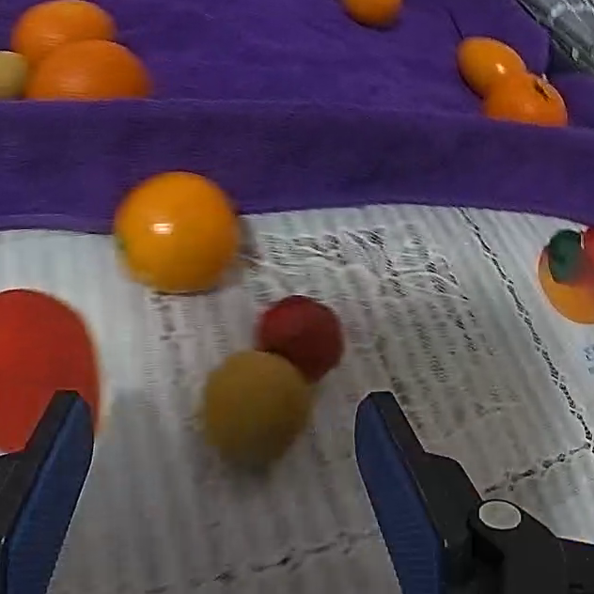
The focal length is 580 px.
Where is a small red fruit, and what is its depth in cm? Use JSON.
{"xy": [301, 337], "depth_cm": 14.4}
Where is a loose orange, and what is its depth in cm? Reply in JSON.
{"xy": [176, 227], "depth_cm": 15.1}
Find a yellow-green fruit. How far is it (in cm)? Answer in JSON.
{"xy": [255, 419], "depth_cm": 12.6}
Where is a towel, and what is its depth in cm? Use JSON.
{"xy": [235, 159], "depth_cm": 17.6}
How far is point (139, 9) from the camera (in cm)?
26.7
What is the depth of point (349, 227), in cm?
19.8
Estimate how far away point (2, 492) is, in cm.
7.9
